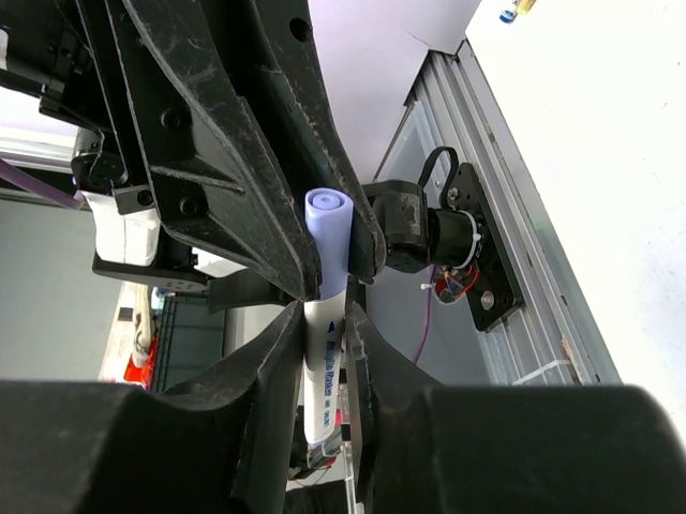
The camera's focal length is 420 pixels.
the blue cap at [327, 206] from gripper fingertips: 5 cm
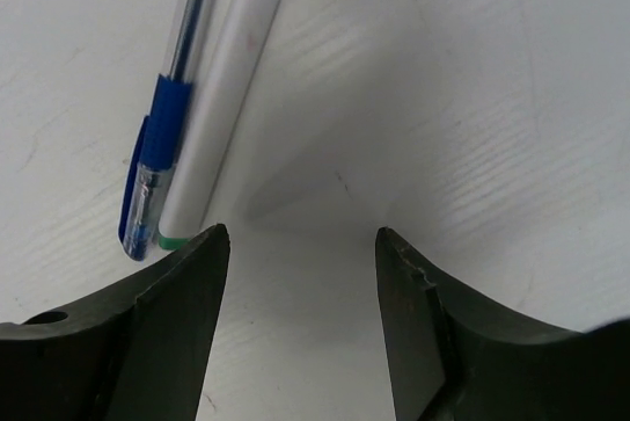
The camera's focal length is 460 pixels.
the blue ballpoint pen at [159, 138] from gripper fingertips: 6 cm
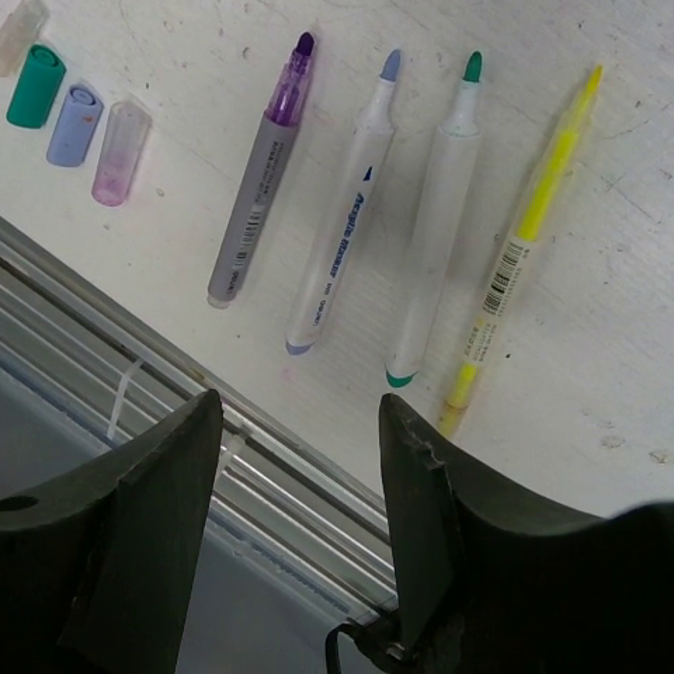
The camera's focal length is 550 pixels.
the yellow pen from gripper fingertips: 9 cm
